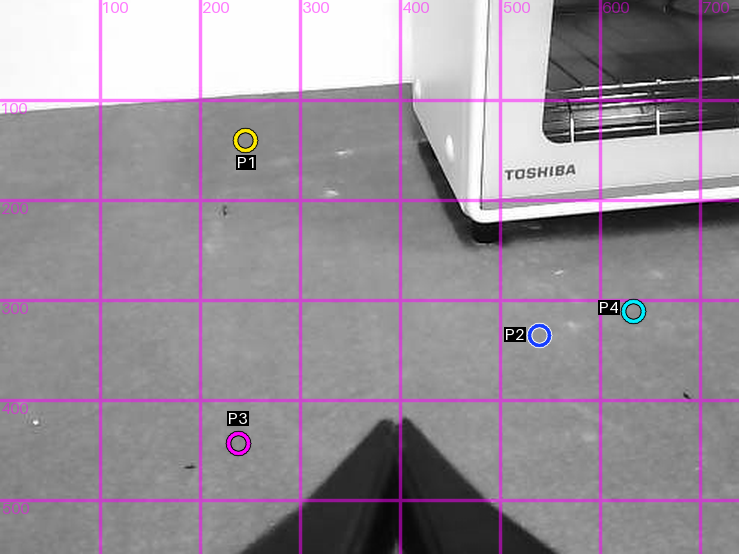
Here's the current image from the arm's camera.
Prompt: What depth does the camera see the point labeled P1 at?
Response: 23.2 inches.

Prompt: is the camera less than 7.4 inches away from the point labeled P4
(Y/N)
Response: N.

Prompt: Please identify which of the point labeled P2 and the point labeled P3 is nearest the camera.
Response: The point labeled P3 is nearer.

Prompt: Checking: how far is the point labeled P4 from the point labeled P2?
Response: approx 2.2 inches

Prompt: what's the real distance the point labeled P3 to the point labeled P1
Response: Approximately 14.0 inches.

